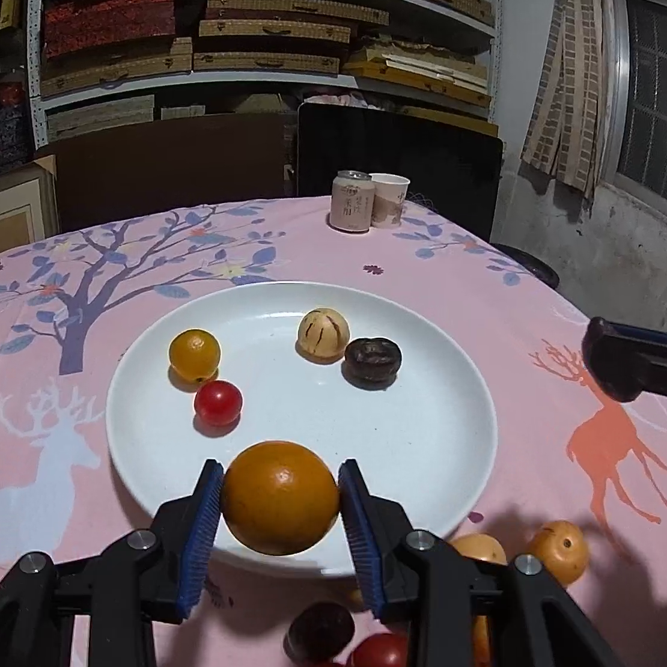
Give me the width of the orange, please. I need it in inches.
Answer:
1.4 inches
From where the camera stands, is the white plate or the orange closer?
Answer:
The orange
